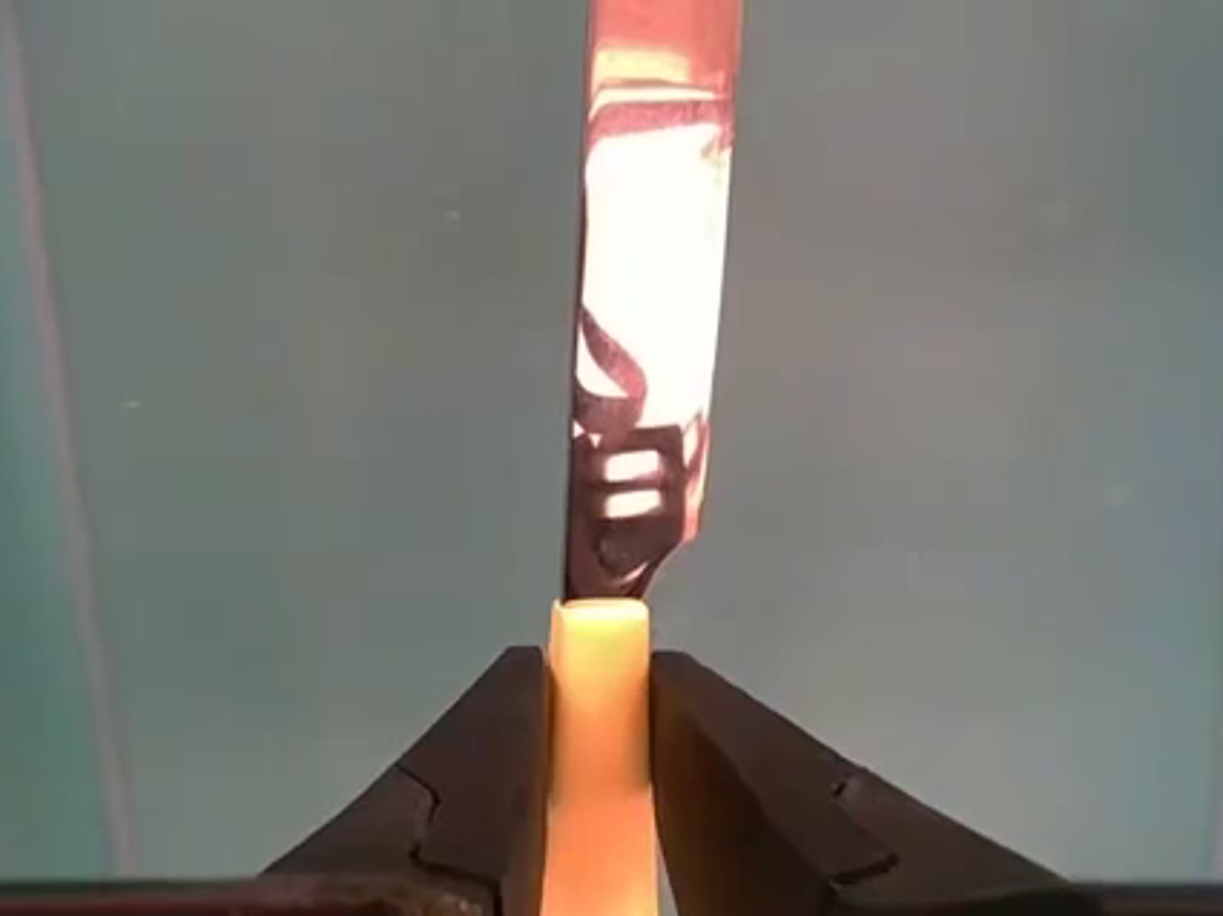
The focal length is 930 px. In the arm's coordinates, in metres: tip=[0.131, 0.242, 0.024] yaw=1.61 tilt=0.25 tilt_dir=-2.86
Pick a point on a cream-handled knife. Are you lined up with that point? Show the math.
Cream-handled knife: at (598, 716)
Going straight down, the gripper lands at: (599, 687)
Error right in the picture ≈ -0.001 m
Error up in the picture ≈ 0.000 m
Picture right, in the arm's axes = (cos(yaw), sin(yaw)) = (cos(1.61), sin(1.61)) = (-0.039, 0.999)
Picture up, in the arm's axes = (-sin(yaw), cos(yaw)) = (-0.999, -0.039)
Move = error right * picture right + error up * picture up = -0.001 * (-0.039, 0.999) + 0.000 * (-0.999, -0.039) = (0.000, -0.001) m
Target = tip + move = (0.131, 0.242) + (0.000, -0.001) = (0.131, 0.241) m
Distance to move = sqrt(0.000^2 + (-0.001)^2) = 0.001 m
Lined up (within 0.02 m)? 0.001 < 0.02, so yes
